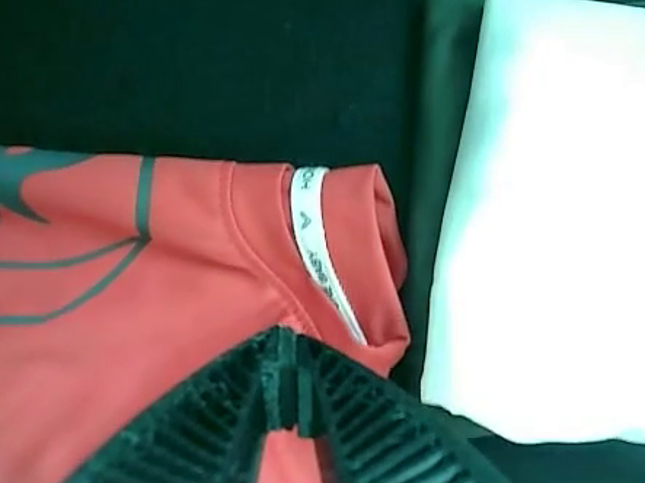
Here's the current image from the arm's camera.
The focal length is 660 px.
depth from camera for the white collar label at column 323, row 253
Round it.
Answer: 22 cm.
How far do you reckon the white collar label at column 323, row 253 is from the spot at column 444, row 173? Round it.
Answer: 5 cm.
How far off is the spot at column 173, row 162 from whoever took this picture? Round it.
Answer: 23 cm.
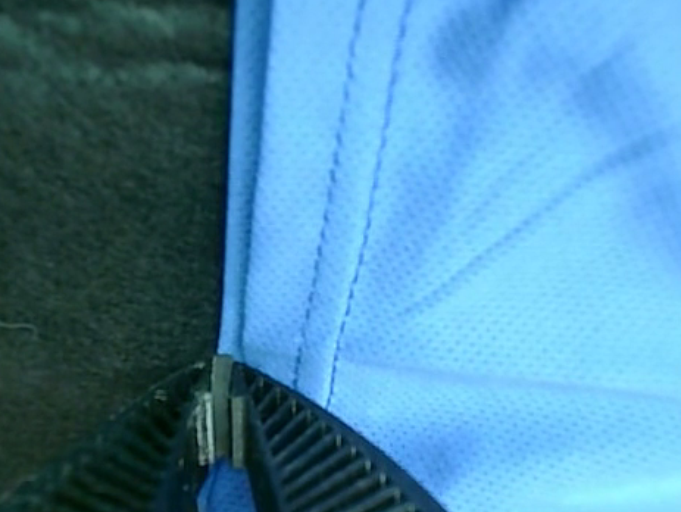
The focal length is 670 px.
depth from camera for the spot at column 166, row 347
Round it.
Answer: 11 cm.
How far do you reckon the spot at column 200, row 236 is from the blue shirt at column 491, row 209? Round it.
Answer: 5 cm.
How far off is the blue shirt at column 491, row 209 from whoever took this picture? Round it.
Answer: 11 cm.
